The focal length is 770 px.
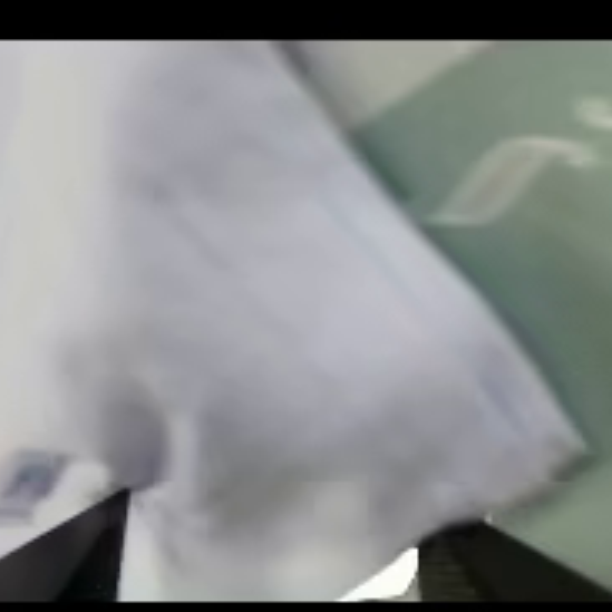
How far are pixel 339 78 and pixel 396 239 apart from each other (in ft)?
0.106

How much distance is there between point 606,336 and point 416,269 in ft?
0.123

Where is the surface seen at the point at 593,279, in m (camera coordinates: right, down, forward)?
(0.051, -0.005, 0.141)

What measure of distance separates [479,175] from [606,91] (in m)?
0.024

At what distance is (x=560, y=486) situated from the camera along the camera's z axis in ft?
0.530

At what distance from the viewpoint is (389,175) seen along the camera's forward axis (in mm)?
151

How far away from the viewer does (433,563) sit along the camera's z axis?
0.580 feet

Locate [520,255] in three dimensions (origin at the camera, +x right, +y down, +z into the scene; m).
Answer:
(0.040, -0.009, 0.145)

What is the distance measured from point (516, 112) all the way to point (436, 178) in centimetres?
1.9

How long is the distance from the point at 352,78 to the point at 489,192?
0.108ft

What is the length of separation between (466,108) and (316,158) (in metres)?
0.032

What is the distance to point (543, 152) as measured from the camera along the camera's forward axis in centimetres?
13.6

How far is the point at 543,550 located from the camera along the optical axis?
17.0cm

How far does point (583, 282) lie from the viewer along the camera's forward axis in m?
0.142

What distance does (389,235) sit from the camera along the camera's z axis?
0.156m

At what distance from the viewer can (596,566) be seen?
6.48 inches

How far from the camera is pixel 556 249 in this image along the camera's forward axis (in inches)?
5.58

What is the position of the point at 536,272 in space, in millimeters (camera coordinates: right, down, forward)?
(43, -6, 145)
